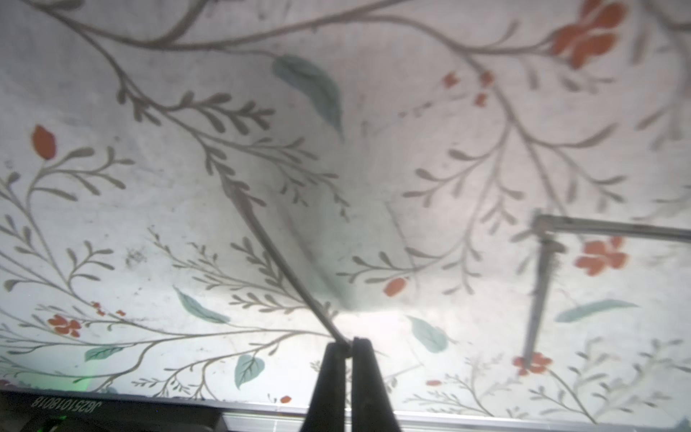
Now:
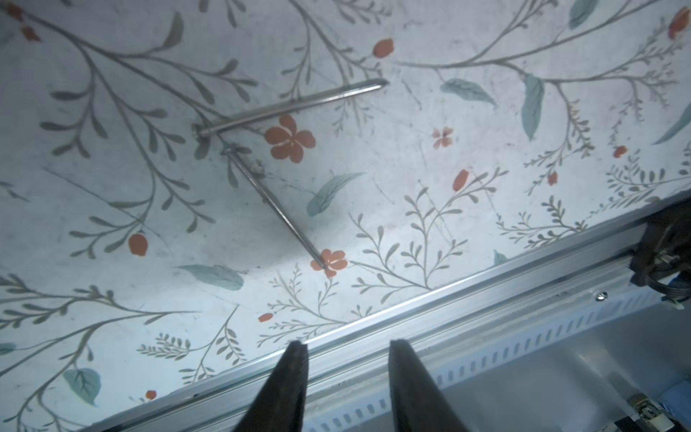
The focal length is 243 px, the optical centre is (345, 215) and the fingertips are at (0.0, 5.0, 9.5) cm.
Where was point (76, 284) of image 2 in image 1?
[318, 296]
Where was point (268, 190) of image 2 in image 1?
[544, 287]
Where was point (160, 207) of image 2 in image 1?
[442, 266]
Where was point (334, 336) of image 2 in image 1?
[468, 421]
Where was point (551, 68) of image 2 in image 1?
out of view
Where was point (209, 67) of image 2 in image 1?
[597, 174]
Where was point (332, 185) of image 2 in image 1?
[599, 305]
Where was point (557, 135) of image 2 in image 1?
out of view
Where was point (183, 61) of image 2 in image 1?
[580, 162]
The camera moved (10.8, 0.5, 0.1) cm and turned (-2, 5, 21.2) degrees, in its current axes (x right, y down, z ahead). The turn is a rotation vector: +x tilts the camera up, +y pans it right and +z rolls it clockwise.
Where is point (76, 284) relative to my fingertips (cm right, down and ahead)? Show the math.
Match in image 1: (318, 296)
Lens distortion: small
Corrected for the turn = (318, 296) rotated by (2, -5, -21.2) degrees = (327, 296)
Parallax in x = 327 - 76 = 251 px
Pixels from centre = 327 - 345 = -18 px
Depth = (focal length * move right - pixels from centre * move ahead) / parallax = (243 * 10.8 - (-18) * 0.1) / 251 = (2624.4 - (-1.8)) / 251 = 2626.2 / 251 = 10.5 cm
Right of the camera ~ -11.6 cm
Down from the camera ~ 2.8 cm
From the fingertips = (right, down, depth) - fingertips = (-11.6, 2.8, 10.5) - (0.0, 5.0, 9.5) = (-11.6, -2.2, 1.0) cm
Would closing now pinch that exact spot? no
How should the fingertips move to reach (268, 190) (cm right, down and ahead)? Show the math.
Match in image 1: (544, 287)
Lens distortion: small
Corrected for the turn = (544, 287) rotated by (2, -5, -21.2) degrees = (520, 206)
Parallax in x = 520 - 268 = 252 px
Pixels from centre = 520 - 345 = 175 px
Depth = (focal length * move right - pixels from centre * move ahead) / parallax = (243 * 10.8 - 175 * 0.1) / 252 = (2624.4 - 17.5) / 252 = 2606.9 / 252 = 10.3 cm
Right of the camera = (x - centre x) * depth / focal length = (268 - 345) * 10.3 / 243 = -3.3 cm
Down from the camera = (y - centre y) * depth / focal length = (190 - 215) * 10.3 / 243 = -1.1 cm
From the fingertips = (right, down, depth) - fingertips = (-3.3, -1.1, 10.3) - (0.0, 5.0, 9.5) = (-3.3, -6.1, 0.8) cm
Would closing now pinch that exact spot? no
